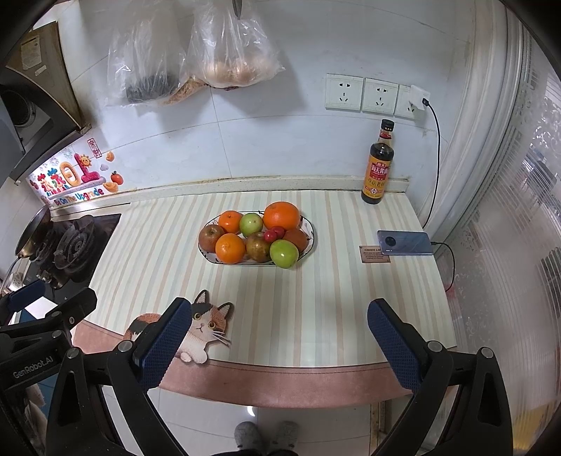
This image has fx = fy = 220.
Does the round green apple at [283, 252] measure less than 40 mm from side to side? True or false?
False.

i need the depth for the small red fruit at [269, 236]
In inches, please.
17.6

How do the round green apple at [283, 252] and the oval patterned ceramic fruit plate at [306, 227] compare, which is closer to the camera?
round green apple

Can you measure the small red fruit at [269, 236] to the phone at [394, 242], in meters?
0.315

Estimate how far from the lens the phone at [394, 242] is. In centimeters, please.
49.4

